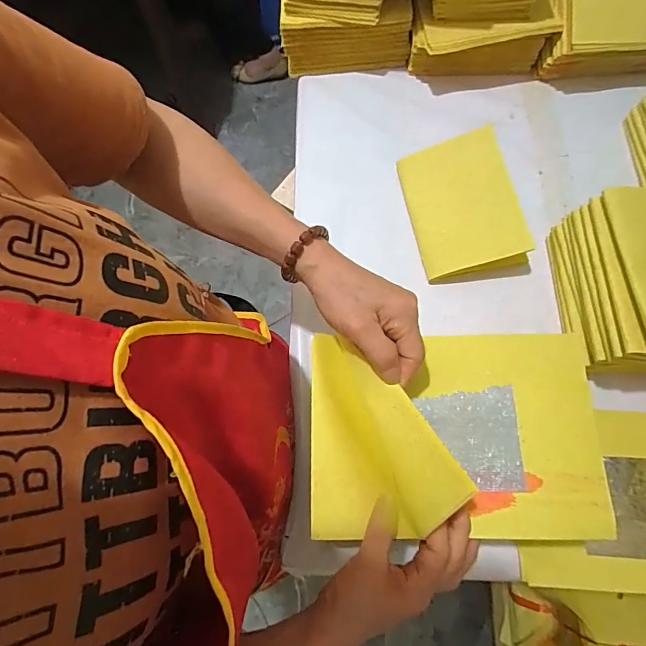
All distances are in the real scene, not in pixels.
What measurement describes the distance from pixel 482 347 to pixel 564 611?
816 millimetres

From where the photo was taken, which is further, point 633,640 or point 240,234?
point 633,640

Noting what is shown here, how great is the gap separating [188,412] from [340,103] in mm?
512

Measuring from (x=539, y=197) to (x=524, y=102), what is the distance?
0.466 feet

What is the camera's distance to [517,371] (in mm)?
344

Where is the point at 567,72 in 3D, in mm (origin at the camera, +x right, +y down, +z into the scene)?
(331, -339, 558)

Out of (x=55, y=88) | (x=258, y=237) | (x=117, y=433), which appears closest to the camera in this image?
(x=117, y=433)

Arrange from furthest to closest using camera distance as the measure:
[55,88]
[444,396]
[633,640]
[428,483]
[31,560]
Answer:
[633,640], [444,396], [428,483], [55,88], [31,560]

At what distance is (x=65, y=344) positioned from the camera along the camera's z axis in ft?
0.499

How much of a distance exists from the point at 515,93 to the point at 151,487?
63.3 centimetres

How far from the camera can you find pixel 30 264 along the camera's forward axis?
15.0 centimetres

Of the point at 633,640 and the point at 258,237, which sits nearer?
the point at 258,237

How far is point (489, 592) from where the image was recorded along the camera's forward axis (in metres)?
1.141

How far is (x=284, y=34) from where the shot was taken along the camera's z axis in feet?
1.754

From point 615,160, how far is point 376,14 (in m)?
0.353

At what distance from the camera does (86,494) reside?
0.507 ft

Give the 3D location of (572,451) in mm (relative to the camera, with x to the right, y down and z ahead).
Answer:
(197, 101, 324)

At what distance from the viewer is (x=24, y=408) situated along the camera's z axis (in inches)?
5.58

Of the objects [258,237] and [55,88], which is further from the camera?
[258,237]

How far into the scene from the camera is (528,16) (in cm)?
50.2

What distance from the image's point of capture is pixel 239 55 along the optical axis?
1.707 meters

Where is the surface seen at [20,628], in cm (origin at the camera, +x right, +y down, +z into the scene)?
(-9.6, 9.7, 13.1)

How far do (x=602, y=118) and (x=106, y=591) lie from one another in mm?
700
